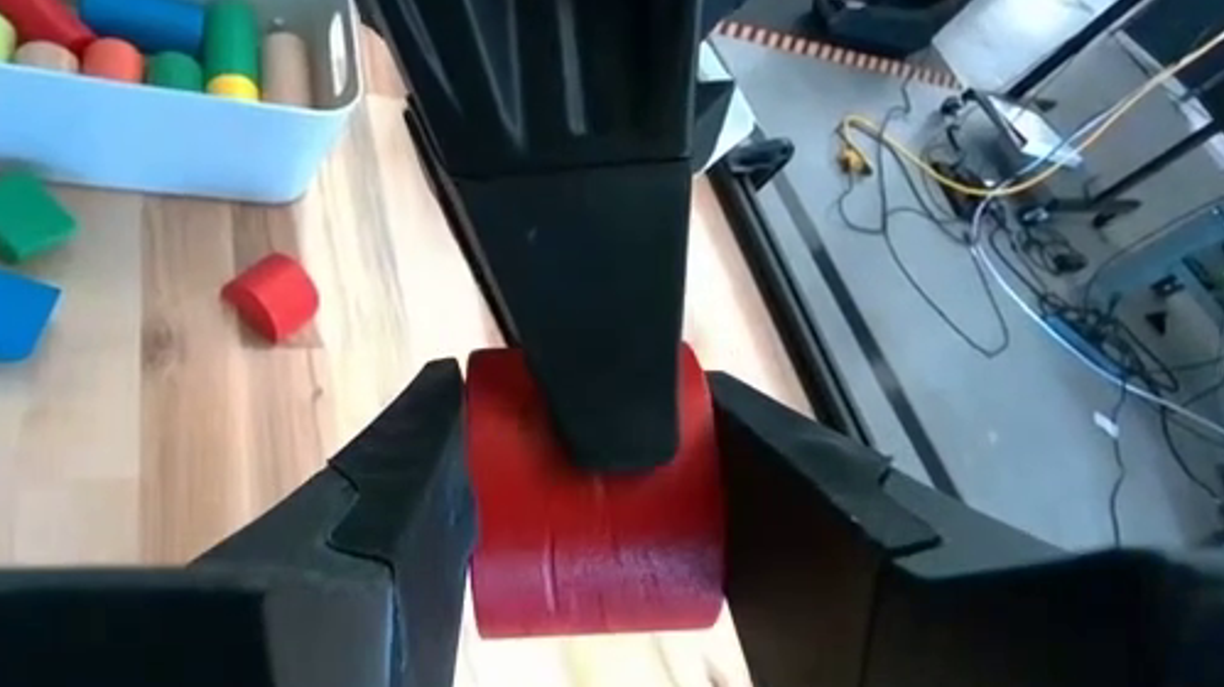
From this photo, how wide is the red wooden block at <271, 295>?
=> 37 millimetres
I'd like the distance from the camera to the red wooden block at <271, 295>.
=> 379 millimetres
